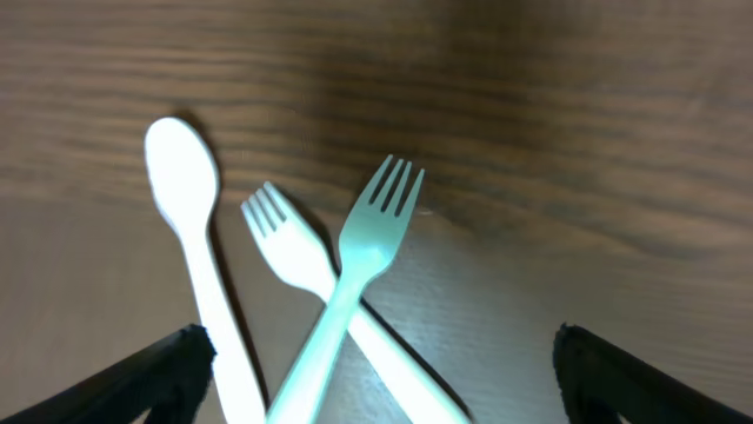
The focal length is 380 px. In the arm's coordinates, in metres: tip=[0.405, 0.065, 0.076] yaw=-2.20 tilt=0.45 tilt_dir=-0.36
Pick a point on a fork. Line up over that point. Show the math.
Fork: pixel (291, 246)
Going straight down, the gripper lands at: (400, 279)
Offset right in the image ~ -0.053 m
Offset up in the image ~ 0.015 m
Image right, in the arm's axes = (cos(yaw), sin(yaw)) = (cos(-2.20), sin(-2.20)) = (-0.589, -0.808)
Image up, in the arm's axes = (-sin(yaw), cos(yaw)) = (0.808, -0.589)
Move = offset right * image right + offset up * image up = -0.053 * (-0.589, -0.808) + 0.015 * (0.808, -0.589) = (0.043, 0.034) m
New position = tip + move = (0.405, 0.065) + (0.043, 0.034) = (0.448, 0.099) m
Length of the move = sqrt(0.043**2 + 0.034**2) = 0.055 m
Lined up before moving (within 0.02 m)? 0.055 >= 0.02, so no
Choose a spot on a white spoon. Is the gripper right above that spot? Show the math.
White spoon: pixel (181, 169)
Going straight down, the gripper lands at: (400, 279)
Offset right in the image ~ -0.109 m
Offset up in the image ~ 0.052 m
Image right, in the arm's axes = (cos(yaw), sin(yaw)) = (cos(-2.20), sin(-2.20)) = (-0.589, -0.808)
Image up, in the arm's axes = (-sin(yaw), cos(yaw)) = (0.808, -0.589)
Move = offset right * image right + offset up * image up = -0.109 * (-0.589, -0.808) + 0.052 * (0.808, -0.589) = (0.106, 0.057) m
New position = tip + move = (0.405, 0.065) + (0.106, 0.057) = (0.511, 0.122) m
Length of the move = sqrt(0.106**2 + 0.057**2) = 0.120 m
Lined up (within 0.02 m)? 0.120 >= 0.02, so no
